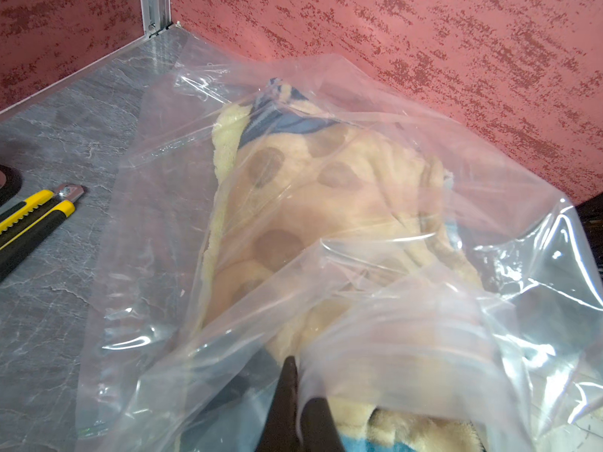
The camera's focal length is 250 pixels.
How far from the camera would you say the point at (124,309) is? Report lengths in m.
0.213m
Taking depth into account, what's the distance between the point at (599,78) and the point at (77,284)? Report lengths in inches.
25.6in
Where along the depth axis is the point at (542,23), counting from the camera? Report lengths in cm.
32.5cm
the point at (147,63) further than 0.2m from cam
yes
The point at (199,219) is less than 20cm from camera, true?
no
